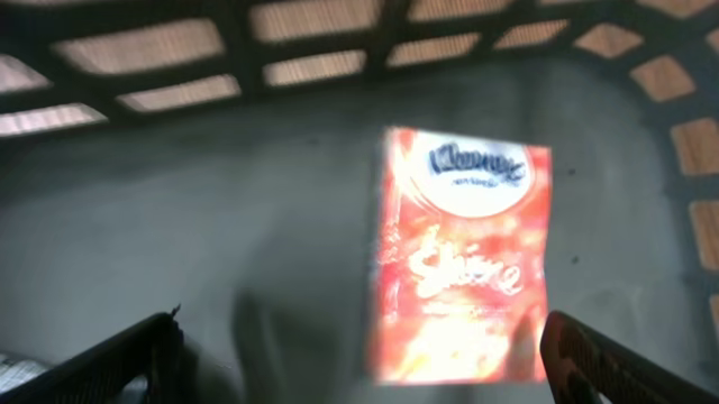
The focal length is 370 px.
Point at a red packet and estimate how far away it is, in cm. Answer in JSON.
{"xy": [461, 309], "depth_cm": 10.4}
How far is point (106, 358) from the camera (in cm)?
7.0
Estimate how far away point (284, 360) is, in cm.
12.7
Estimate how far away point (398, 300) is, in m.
0.103
